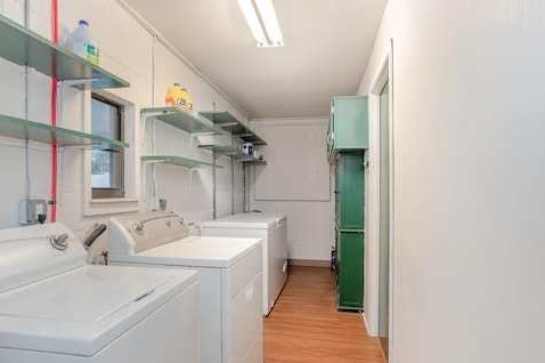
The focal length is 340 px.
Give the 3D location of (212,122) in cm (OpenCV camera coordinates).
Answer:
(-70, -68, 387)

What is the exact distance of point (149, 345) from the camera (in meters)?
1.01

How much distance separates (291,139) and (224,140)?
5.35ft

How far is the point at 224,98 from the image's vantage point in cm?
431

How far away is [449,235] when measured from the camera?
1110mm

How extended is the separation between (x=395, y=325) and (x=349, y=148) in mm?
1738

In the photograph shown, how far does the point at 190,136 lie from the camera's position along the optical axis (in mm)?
3283

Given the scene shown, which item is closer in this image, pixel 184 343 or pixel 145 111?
pixel 184 343

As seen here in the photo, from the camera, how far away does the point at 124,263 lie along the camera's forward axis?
1.69 metres

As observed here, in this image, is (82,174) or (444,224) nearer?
(444,224)

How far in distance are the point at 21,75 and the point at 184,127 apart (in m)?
1.59

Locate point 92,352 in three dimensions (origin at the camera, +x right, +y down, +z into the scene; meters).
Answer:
(-0.43, 0.41, 0.78)

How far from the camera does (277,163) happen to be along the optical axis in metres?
5.74

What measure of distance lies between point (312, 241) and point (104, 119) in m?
4.15

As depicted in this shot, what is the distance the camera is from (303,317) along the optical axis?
3.33 meters

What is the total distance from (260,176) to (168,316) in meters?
4.71

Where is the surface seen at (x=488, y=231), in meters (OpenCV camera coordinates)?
(0.53, 0.12, 0.86)

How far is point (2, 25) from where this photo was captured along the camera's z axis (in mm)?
1124

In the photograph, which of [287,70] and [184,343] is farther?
[287,70]

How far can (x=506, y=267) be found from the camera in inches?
30.3

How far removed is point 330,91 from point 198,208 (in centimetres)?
220

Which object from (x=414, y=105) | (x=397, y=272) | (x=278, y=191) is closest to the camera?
(x=414, y=105)

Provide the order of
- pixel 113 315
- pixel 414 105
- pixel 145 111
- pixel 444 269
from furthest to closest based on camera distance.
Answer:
1. pixel 145 111
2. pixel 414 105
3. pixel 444 269
4. pixel 113 315
